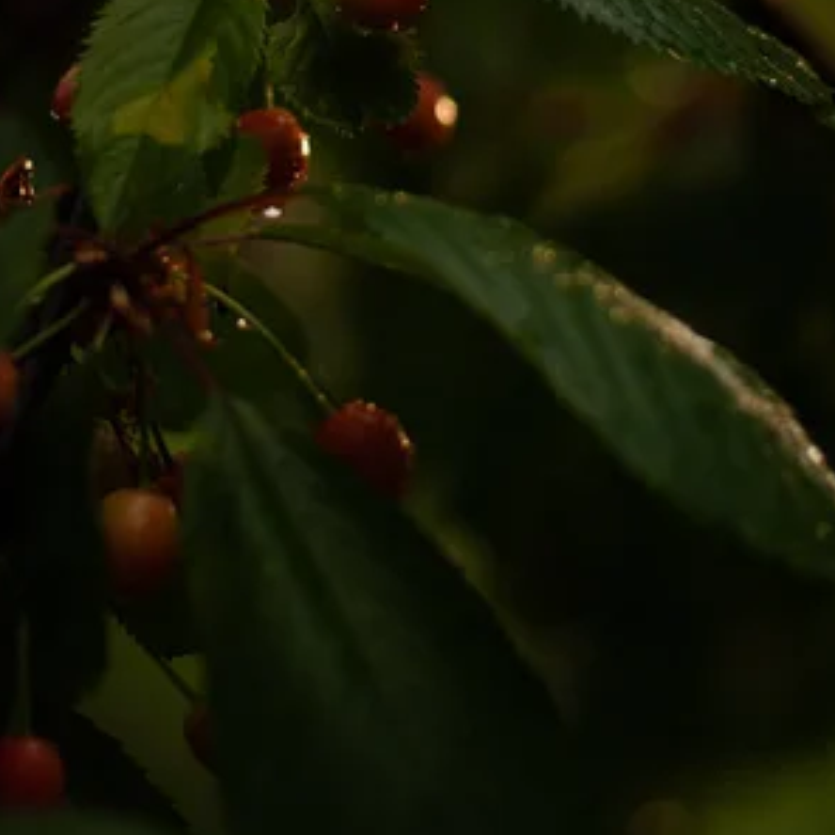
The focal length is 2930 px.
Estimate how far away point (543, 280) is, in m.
0.395
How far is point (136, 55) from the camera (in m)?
0.431
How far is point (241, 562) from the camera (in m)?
0.398
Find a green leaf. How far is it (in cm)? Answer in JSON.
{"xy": [627, 379], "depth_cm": 38.6}
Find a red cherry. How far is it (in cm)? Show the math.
Location: (370, 444)
Opposite edges: (334, 413), (407, 480)
Size in pixels = sqrt((407 - 334)**2 + (480 - 413)**2) = 99 px
Actual size ~ 1.5 cm
Distance from the camera = focal length * actual size / size in pixels = 2930 * 1.5 / 99 = 44.4 cm
